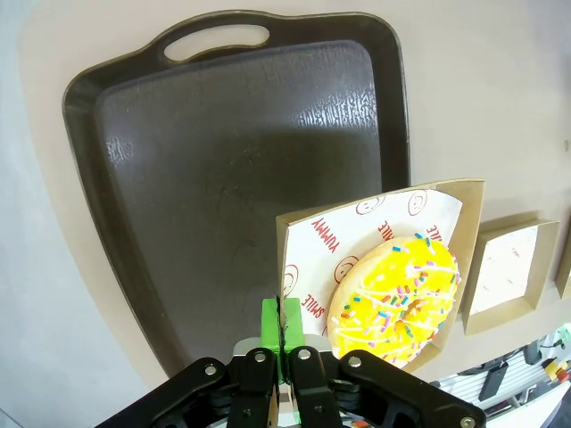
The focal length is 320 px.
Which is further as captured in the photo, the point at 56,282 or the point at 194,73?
the point at 56,282

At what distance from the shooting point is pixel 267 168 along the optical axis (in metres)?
0.280

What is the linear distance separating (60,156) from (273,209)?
223mm

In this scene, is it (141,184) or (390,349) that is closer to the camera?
(390,349)

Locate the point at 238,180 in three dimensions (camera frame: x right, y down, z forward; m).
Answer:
(-0.041, -0.033, 0.283)

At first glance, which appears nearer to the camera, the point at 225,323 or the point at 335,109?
the point at 335,109

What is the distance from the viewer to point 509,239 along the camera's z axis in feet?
1.083

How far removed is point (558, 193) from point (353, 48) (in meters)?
0.321

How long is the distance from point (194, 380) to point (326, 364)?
4.3cm

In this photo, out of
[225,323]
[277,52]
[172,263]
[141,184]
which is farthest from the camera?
[225,323]

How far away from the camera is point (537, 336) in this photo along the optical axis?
16.51 inches

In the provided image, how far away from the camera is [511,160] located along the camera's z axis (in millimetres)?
289

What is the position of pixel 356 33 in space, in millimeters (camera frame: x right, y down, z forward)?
(58, -151, 229)

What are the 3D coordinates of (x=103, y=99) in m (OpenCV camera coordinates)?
(-0.164, -0.107, 0.246)

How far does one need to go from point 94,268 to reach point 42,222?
1.240 meters

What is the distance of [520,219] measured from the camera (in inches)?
12.57

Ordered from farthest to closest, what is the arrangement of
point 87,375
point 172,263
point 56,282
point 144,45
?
1. point 87,375
2. point 56,282
3. point 172,263
4. point 144,45

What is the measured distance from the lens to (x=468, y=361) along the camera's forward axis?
418 mm

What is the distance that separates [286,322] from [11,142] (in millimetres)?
1547

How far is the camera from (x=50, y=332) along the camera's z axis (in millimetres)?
1457

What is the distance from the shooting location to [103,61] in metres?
0.217

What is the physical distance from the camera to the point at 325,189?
0.289 metres

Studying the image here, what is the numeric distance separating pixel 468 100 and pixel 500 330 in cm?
35.1
